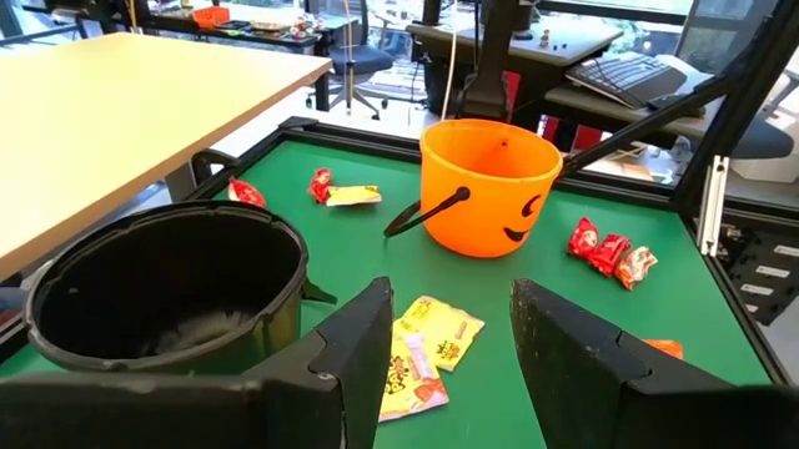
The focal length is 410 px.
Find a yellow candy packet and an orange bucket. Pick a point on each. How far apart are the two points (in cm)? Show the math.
Yellow candy packet: pixel (451, 328), depth ≈ 42.9 cm
Orange bucket: pixel (476, 145), depth ≈ 58.6 cm
Difference across the image ≈ 23.4 cm
Depth difference = 58.6 - 42.9 = 15.7 cm
Total distance = sqrt(difference across the image^2 + depth difference^2) = sqrt(23.4^2 + 15.7^2) = 28.2 cm
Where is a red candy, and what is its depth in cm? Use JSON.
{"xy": [603, 257], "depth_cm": 52.3}
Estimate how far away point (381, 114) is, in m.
3.126
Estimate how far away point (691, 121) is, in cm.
82.8
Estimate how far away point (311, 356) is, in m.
0.065
